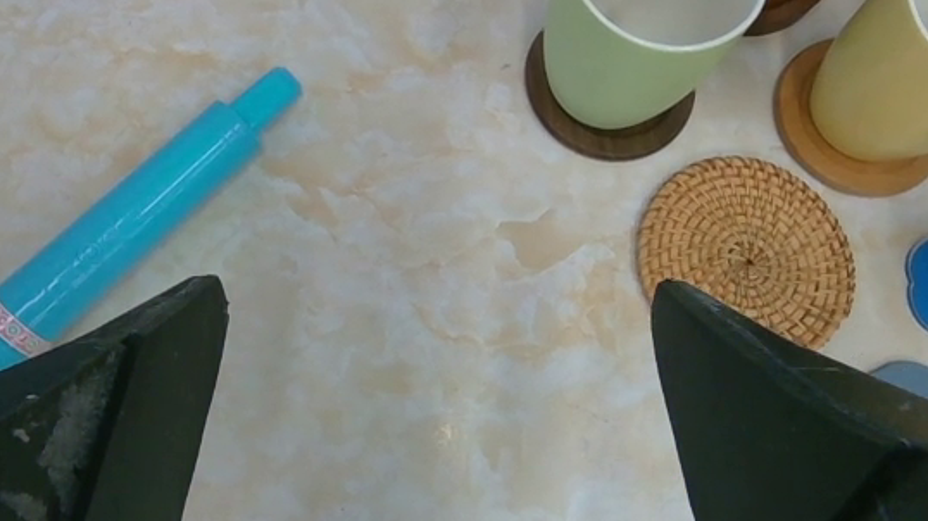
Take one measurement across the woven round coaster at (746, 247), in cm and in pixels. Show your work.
Actual size ≈ 10.8 cm
Opposite edges: (643, 209), (854, 275)
Apparent size = √((854 − 643)² + (275 − 209)²) = 221 px
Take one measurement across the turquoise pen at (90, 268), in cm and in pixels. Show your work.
Actual size ≈ 3.3 cm
Opposite edges: (62, 232), (109, 292)
Apparent size = √((109 − 62)² + (292 − 232)²) = 76 px
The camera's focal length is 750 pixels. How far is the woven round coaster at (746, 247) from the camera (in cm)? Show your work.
Depth = focal length × actual size / apparent size = 750 × 10.8 / 221 = 36.7 cm
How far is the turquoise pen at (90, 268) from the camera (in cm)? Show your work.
Depth = focal length × actual size / apparent size = 750 × 3.3 / 76 = 32.6 cm
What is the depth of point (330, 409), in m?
0.343
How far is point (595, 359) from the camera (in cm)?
35.3
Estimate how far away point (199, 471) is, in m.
0.333
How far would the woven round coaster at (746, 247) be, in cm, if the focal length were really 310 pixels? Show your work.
Depth = focal length × actual size / apparent size = 310 × 10.8 / 221 = 15.1 cm
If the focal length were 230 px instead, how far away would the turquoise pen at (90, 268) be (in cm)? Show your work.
Depth = focal length × actual size / apparent size = 230 × 3.3 / 76 = 10.0 cm
